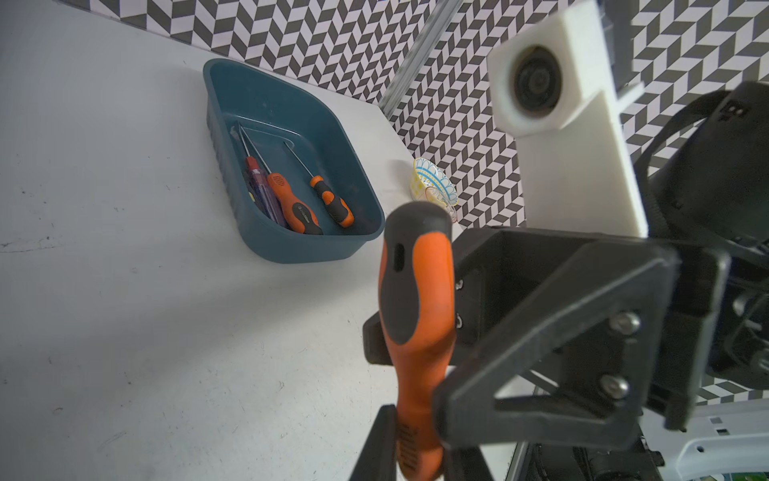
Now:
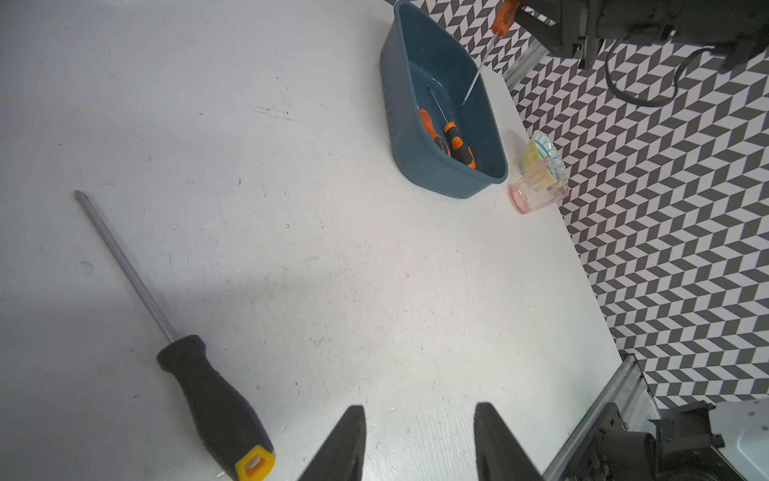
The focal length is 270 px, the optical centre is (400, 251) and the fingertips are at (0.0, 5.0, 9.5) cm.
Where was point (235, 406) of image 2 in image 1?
out of view
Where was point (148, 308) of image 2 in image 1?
out of view
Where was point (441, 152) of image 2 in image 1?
[292, 232]
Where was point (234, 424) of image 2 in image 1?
out of view
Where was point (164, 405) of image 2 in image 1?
out of view
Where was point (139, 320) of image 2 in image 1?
out of view
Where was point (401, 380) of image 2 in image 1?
out of view
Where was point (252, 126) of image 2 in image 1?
out of view
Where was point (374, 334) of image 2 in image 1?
out of view
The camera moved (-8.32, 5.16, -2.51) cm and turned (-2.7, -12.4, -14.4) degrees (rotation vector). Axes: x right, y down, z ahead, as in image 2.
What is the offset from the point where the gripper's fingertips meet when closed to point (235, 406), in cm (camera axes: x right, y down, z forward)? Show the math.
Same point in image 1: out of view, so can't triangulate
Depth ~ 15.2 cm
Right of the camera ~ -9.4 cm
Down from the camera ~ 8.2 cm
From the fingertips = (right, down, depth) - fingertips = (-9.4, 8.2, 15.2) - (0.0, 5.0, 9.5) = (-9.4, 3.2, 5.7) cm
If I closed now, would that point be between the fingertips? no
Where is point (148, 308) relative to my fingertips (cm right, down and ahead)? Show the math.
Same point in image 1: out of view, so can't triangulate
Depth ~ 16.0 cm
Right of the camera ~ -15.1 cm
Down from the camera ~ 3.1 cm
From the fingertips = (right, down, depth) - fingertips = (-15.1, 3.1, 16.0) - (0.0, 5.0, 9.5) = (-15.1, -1.9, 6.5) cm
If I closed now, would that point be between the fingertips? no
